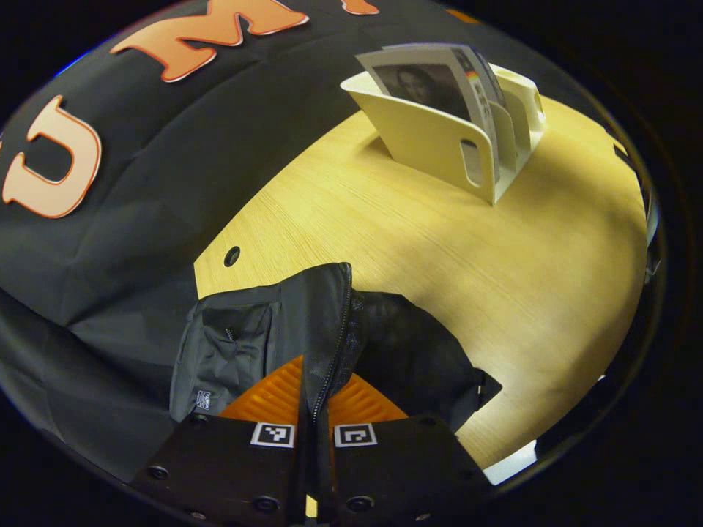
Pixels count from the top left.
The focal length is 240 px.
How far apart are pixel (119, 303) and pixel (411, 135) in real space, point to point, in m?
I get 1.016 m.
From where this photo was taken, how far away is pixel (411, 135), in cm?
Approximately 32.1 cm.
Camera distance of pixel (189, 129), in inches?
Pixel (189, 129) sits about 15.0 in away.
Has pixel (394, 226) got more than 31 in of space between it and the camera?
no
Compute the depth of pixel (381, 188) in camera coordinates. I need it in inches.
Roughly 16.8 in from the viewpoint.
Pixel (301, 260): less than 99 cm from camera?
yes
